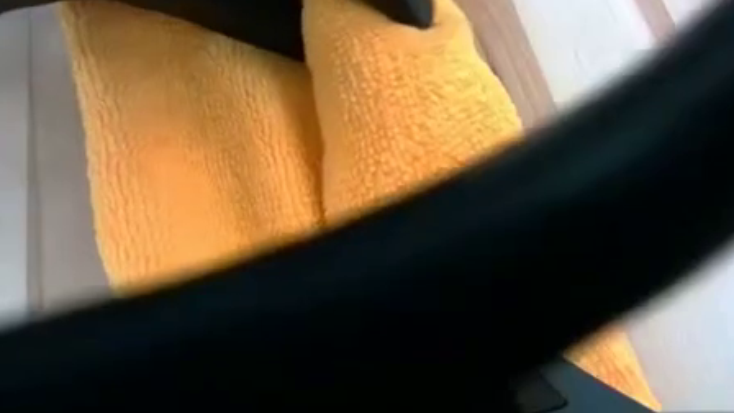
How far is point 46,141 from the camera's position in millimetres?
120

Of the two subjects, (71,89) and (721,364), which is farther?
(71,89)

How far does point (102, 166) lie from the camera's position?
0.11m

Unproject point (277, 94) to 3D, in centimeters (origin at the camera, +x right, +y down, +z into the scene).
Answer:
(-1.9, -2.4, 11.6)

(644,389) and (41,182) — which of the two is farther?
(41,182)

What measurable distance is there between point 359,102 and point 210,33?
41 millimetres

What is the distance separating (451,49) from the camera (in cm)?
10.7

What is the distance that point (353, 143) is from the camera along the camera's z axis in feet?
0.34

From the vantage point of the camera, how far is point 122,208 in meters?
0.10

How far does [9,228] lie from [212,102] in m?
0.05

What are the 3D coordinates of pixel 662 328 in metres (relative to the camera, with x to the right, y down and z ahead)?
(0.060, 0.025, 0.103)

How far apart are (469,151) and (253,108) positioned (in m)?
0.05

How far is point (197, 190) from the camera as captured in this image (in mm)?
108

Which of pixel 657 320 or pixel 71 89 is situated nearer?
pixel 657 320

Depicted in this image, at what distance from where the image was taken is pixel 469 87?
105mm

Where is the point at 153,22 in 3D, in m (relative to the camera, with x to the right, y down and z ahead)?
(-0.047, -0.041, 0.120)

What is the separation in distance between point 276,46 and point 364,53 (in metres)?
0.03

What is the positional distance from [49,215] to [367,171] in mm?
68

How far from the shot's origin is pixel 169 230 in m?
0.10

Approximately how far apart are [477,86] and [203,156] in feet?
0.19

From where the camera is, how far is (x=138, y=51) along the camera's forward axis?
0.384ft
